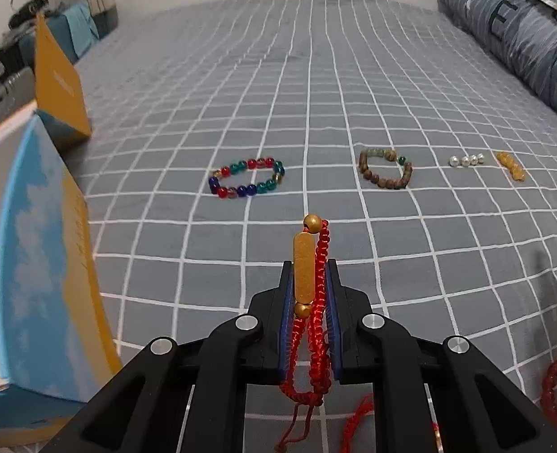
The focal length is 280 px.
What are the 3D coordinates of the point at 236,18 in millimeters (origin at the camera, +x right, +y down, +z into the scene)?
(-156, -658, 696)

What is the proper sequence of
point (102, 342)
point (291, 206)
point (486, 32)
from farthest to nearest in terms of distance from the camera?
1. point (486, 32)
2. point (291, 206)
3. point (102, 342)

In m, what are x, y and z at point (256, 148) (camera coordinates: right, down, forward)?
(-0.025, -0.083, 0.290)

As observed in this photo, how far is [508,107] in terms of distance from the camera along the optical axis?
14.24 inches

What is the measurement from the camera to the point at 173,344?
6.8 centimetres

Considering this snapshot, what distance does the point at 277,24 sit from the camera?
2.157 feet

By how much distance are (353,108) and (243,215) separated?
0.751 feet

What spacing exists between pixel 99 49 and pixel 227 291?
105.5 centimetres

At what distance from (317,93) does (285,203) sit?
9.08 inches

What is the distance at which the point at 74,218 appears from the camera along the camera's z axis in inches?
8.00

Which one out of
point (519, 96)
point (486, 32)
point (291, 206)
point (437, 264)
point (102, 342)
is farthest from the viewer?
point (486, 32)

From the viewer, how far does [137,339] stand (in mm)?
172

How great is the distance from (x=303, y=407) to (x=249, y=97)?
385 millimetres

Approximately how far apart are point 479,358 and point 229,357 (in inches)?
2.52

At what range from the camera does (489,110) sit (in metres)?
0.346

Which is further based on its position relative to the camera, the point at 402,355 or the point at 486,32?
the point at 486,32

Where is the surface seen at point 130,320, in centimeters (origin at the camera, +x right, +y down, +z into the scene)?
(-11.3, 7.2, 18.0)

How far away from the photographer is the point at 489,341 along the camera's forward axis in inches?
5.62

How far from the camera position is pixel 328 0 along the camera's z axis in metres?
0.742

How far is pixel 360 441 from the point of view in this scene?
0.121 m

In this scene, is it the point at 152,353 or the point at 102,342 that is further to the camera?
the point at 102,342

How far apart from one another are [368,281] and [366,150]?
14.7cm

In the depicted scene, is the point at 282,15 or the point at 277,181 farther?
the point at 282,15
